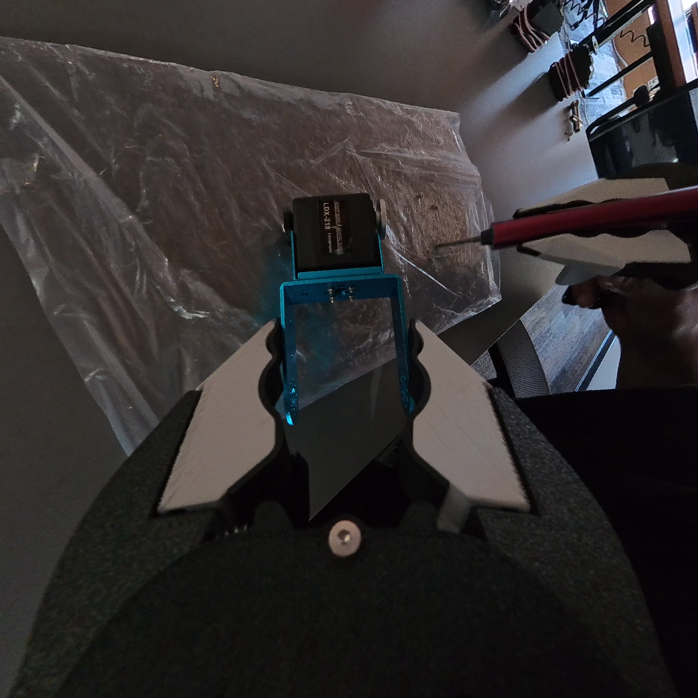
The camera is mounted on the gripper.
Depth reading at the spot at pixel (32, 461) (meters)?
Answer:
0.101
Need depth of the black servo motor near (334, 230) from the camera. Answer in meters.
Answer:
0.142
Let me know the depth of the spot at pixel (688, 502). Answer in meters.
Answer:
0.185
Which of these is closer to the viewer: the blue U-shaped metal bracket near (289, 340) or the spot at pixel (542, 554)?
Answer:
spot at pixel (542, 554)
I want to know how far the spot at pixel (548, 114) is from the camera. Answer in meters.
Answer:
0.389
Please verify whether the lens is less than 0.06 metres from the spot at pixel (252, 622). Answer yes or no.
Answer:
yes
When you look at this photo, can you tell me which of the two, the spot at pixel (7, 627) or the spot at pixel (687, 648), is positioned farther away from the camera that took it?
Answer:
spot at pixel (687, 648)
